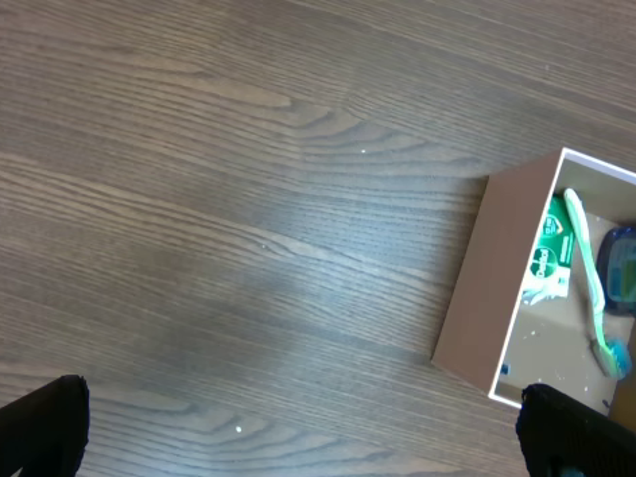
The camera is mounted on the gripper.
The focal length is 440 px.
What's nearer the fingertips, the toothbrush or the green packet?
The green packet

